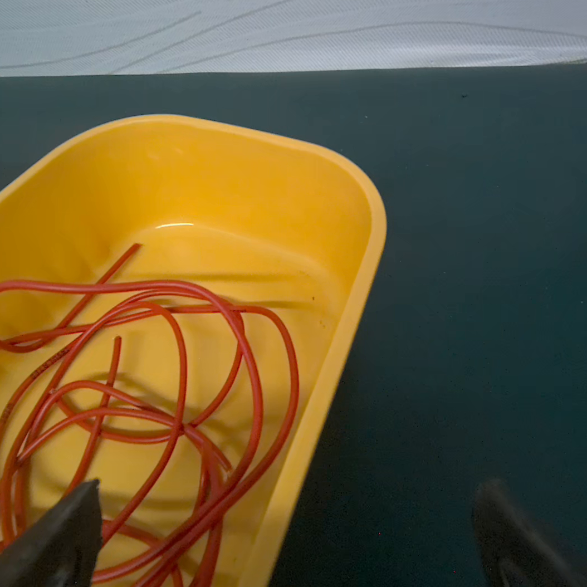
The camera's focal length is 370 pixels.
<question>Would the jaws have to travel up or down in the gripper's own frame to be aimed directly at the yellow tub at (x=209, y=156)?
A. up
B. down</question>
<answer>A</answer>
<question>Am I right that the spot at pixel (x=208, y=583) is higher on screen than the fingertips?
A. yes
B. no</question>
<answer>B</answer>
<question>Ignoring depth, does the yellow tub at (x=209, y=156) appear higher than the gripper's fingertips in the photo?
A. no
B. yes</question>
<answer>B</answer>
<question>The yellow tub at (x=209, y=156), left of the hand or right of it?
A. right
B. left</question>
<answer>B</answer>
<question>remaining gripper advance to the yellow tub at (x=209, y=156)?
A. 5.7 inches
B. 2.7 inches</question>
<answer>A</answer>
